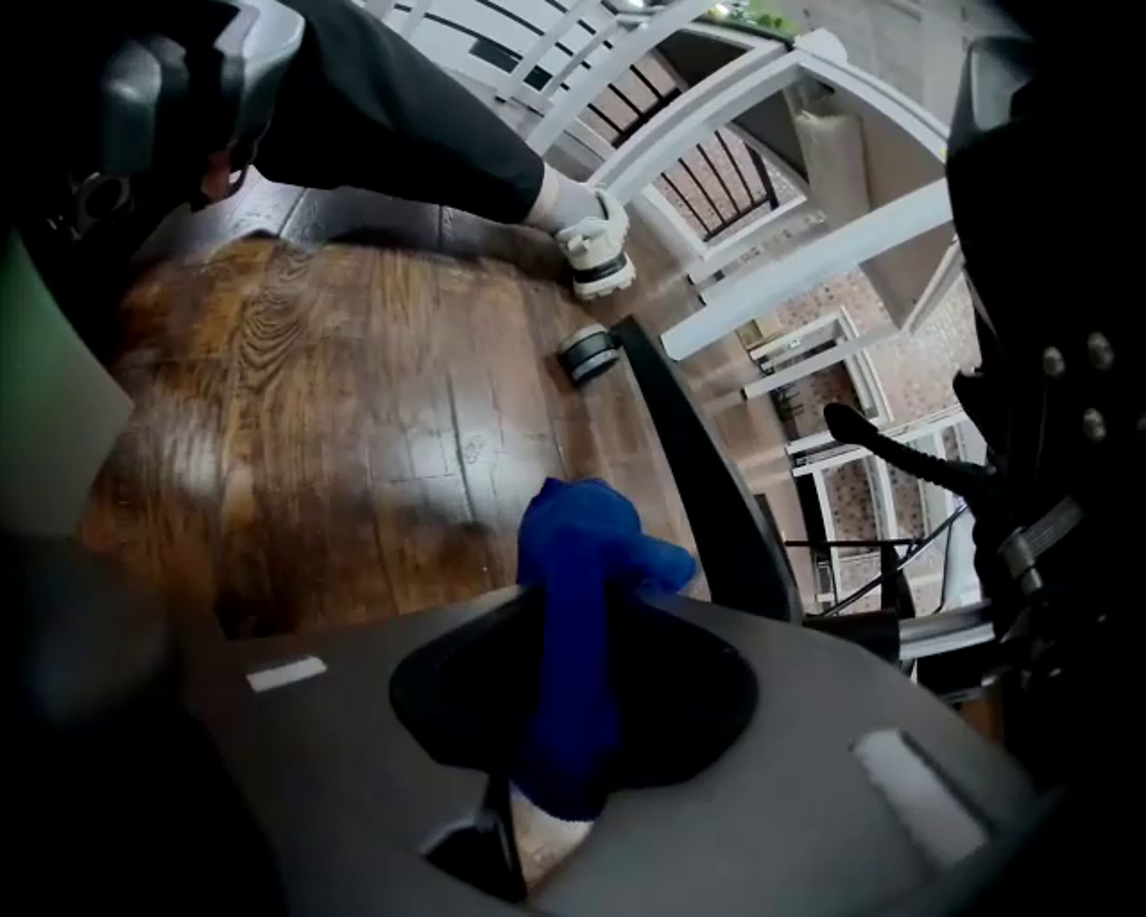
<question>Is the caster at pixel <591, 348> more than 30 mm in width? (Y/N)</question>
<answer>Y.</answer>
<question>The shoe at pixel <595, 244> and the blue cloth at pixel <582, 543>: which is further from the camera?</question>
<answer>The shoe.</answer>
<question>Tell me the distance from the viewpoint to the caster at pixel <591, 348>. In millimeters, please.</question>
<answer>276 mm.</answer>
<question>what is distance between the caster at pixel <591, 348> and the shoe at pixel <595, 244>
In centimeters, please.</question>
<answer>16.6 cm.</answer>
